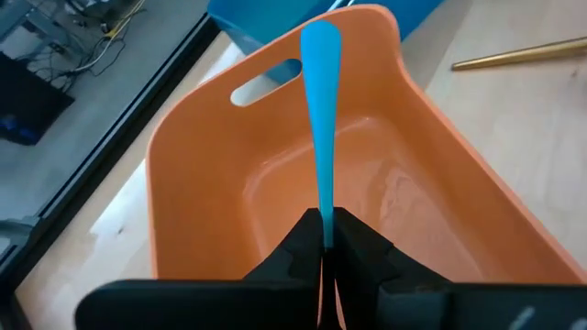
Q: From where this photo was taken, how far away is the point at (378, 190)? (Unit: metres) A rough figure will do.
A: approx. 0.18 meters
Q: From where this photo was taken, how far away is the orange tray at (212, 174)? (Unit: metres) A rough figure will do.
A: approx. 0.20 meters
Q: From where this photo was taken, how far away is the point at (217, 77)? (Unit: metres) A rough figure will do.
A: approx. 0.17 meters
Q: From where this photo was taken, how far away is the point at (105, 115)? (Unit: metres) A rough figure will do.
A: approx. 1.90 meters
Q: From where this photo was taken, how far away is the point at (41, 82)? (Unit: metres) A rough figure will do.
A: approx. 2.01 meters
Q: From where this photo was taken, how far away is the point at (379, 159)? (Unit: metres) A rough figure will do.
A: approx. 0.19 meters
